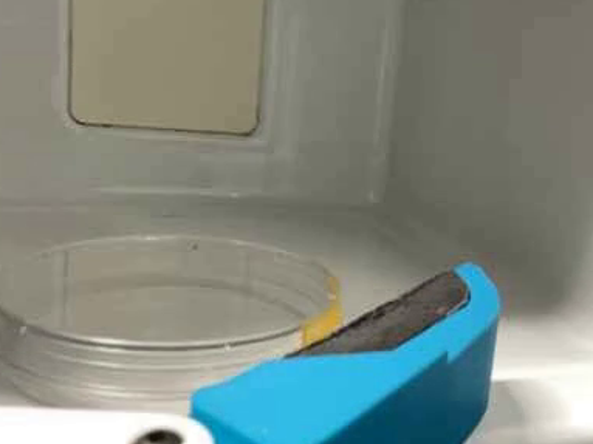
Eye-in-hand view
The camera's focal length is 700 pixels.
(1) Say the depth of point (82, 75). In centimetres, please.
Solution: 37.3 centimetres
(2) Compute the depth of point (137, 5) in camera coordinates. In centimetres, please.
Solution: 37.0 centimetres
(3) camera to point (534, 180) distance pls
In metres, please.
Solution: 0.265 metres
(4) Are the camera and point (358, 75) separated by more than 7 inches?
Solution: Yep
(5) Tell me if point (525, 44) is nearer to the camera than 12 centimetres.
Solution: Nope
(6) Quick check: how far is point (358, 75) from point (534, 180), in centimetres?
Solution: 16.1 centimetres
